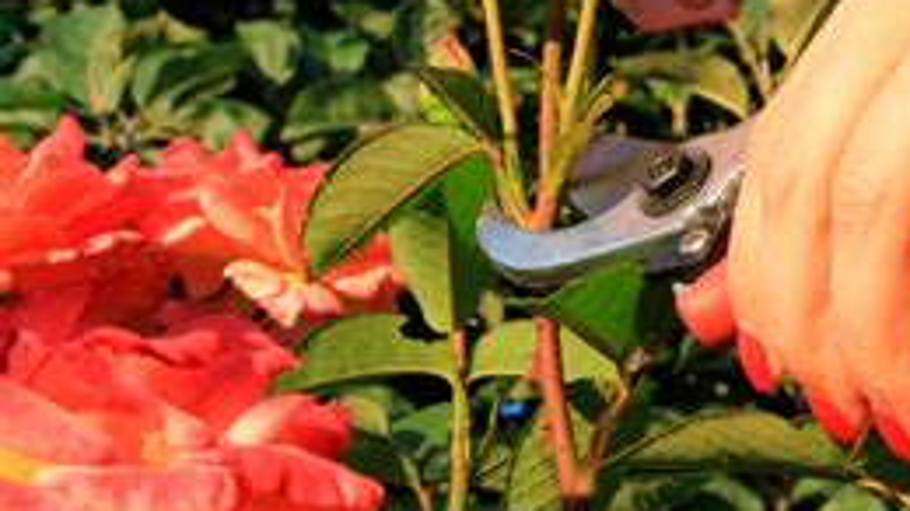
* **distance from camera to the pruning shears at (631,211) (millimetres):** 780
